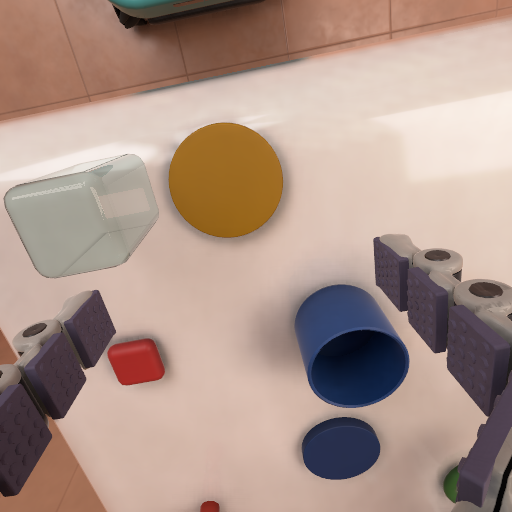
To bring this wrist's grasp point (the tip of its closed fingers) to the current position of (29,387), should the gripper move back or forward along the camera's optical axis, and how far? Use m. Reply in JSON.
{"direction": "back", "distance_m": 0.041}

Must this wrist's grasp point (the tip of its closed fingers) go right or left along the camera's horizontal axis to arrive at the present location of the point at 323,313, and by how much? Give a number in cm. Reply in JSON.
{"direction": "right", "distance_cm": 5.3}

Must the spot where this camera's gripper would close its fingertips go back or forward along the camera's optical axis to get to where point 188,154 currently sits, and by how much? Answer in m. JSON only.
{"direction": "forward", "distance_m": 0.060}

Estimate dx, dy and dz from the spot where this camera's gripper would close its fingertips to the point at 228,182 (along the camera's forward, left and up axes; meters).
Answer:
(0.068, 0.010, 0.059)

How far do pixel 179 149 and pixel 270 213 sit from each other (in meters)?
0.07

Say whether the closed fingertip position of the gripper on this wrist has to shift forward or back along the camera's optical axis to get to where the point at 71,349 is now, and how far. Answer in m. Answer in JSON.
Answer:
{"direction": "back", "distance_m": 0.027}

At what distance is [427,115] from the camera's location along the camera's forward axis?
21.7cm

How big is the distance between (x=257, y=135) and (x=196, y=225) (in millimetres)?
69

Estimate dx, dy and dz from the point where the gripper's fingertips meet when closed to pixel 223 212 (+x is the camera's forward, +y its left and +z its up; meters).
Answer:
(0.075, 0.014, 0.041)

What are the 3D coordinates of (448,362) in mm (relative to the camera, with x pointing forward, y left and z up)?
(98, -54, -30)

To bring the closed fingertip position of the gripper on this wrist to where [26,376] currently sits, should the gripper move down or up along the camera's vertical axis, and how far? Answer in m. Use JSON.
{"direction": "down", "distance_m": 0.024}

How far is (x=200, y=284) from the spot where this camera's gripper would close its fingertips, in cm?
11.2

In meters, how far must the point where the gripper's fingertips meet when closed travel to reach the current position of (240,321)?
0.13

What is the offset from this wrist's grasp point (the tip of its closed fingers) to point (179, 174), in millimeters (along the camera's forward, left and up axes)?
(65, 40, 63)

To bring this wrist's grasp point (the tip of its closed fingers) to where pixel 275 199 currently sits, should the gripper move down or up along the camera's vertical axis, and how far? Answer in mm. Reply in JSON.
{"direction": "up", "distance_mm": 49}

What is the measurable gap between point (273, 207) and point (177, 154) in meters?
0.07

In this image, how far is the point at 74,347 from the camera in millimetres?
129

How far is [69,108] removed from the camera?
0.25m

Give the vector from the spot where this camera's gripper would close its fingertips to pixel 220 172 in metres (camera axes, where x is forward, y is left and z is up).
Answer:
(0.065, 0.015, 0.065)

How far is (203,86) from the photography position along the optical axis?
234 millimetres
